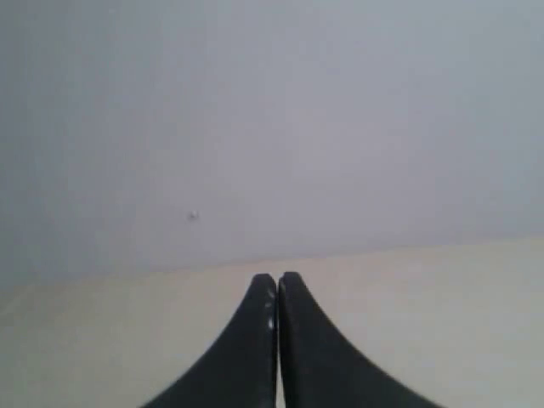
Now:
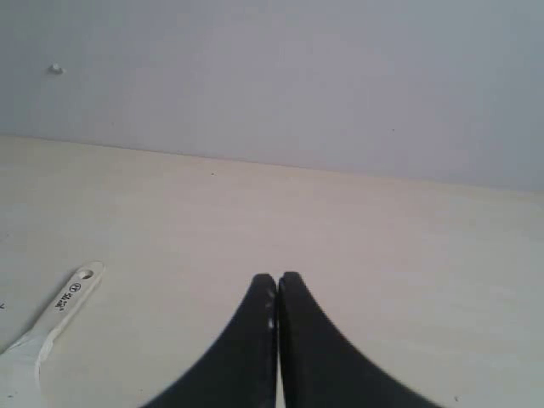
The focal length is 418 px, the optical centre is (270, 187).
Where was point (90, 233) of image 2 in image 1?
hidden
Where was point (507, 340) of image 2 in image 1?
out of view
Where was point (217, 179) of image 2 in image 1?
[344, 281]
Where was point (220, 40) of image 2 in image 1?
[318, 168]
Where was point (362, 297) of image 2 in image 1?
[503, 390]
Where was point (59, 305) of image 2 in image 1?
out of view
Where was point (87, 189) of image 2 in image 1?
hidden
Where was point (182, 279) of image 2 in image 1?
hidden
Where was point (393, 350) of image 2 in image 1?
out of view
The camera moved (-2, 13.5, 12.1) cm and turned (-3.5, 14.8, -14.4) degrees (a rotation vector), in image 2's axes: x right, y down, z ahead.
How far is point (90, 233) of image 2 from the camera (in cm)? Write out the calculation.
Match in image 1: hidden, so can't triangulate
Depth: about 49.0 cm
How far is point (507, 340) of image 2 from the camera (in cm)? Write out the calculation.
Match in image 1: out of view, so can't triangulate
Depth: about 39.7 cm
